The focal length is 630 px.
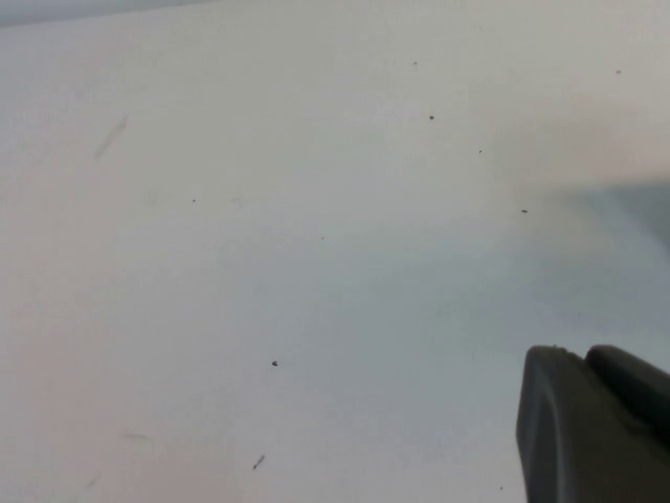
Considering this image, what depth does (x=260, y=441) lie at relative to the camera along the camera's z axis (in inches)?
10.15

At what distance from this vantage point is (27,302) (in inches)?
13.41

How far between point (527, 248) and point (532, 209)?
3.0 cm

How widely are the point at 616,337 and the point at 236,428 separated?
162 millimetres

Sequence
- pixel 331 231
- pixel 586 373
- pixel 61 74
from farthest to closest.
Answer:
1. pixel 61 74
2. pixel 331 231
3. pixel 586 373

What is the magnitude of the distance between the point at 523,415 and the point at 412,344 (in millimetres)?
167

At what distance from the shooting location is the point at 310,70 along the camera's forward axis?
469 millimetres

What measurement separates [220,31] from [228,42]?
2.4 cm

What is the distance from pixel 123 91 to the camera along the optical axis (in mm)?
489

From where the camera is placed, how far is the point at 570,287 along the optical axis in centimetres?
28.8

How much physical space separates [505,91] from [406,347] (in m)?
0.211

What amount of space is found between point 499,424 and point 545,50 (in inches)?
11.57

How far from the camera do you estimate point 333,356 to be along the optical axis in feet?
0.925

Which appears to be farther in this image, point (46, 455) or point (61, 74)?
point (61, 74)

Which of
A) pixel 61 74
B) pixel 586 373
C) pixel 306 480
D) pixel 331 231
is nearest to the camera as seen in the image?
pixel 586 373

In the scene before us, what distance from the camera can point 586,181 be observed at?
1.104 feet

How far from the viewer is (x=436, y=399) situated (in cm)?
25.8

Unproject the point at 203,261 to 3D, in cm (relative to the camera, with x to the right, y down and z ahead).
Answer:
(-6.9, 0.1, 34.1)

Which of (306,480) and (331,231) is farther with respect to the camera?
(331,231)

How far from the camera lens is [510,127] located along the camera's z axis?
1.253 ft

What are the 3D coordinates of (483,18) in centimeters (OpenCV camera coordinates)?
(11.6, -18.4, 48.5)

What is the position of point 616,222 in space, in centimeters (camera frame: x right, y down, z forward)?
(13.9, -1.8, 31.2)

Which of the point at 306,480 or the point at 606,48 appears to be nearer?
the point at 306,480
